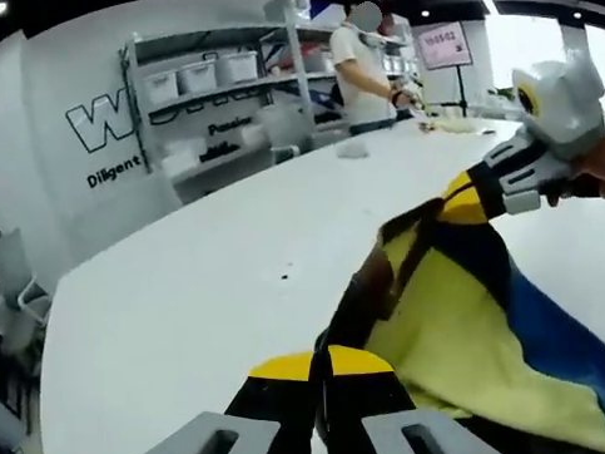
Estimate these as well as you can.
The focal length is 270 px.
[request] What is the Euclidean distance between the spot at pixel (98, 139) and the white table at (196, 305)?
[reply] 223.4 centimeters
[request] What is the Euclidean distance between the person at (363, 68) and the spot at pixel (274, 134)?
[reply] 96.9 centimeters
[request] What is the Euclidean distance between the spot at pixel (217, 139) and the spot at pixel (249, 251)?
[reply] 233.0 centimeters
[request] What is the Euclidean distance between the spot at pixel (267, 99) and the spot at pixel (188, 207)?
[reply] 238.2 centimeters
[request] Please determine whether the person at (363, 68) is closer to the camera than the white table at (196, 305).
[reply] no
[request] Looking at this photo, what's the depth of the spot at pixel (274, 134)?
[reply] 205.0 centimeters
